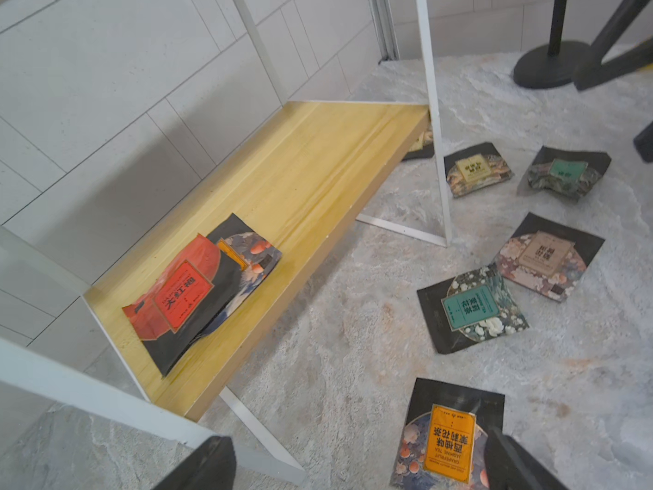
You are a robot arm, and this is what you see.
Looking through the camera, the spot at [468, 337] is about 28.5 centimetres away.
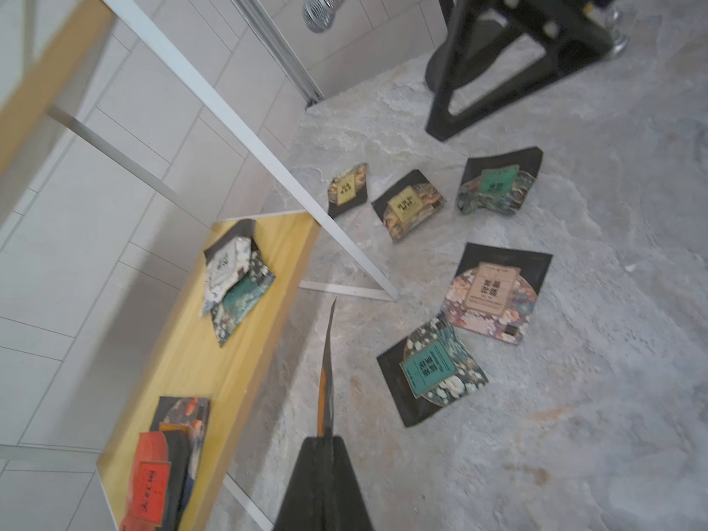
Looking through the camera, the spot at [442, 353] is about 30.2 centimetres away.
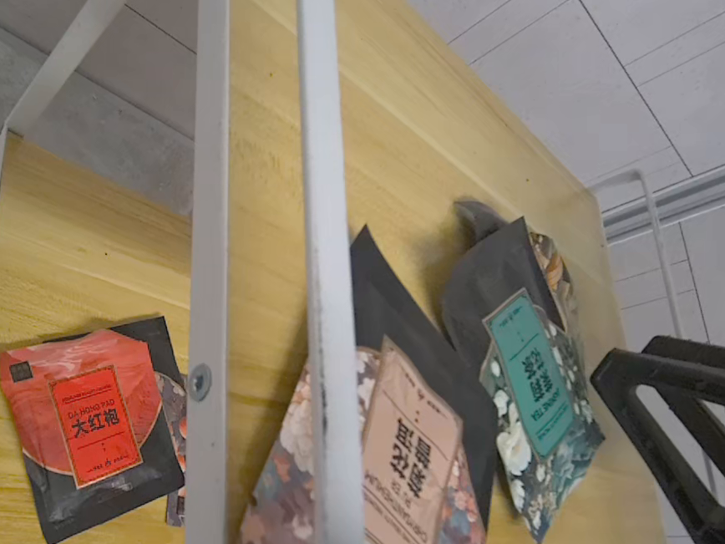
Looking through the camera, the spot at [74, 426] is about 23.3 centimetres away.
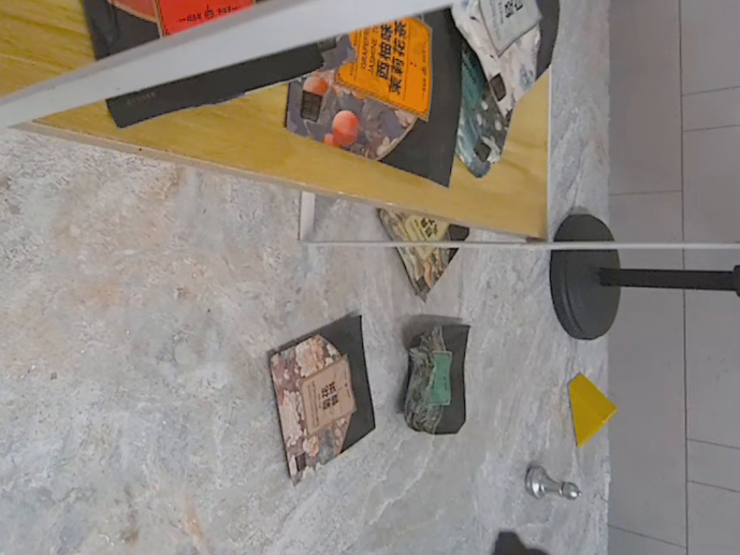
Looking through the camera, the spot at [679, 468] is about 81.5 centimetres away.
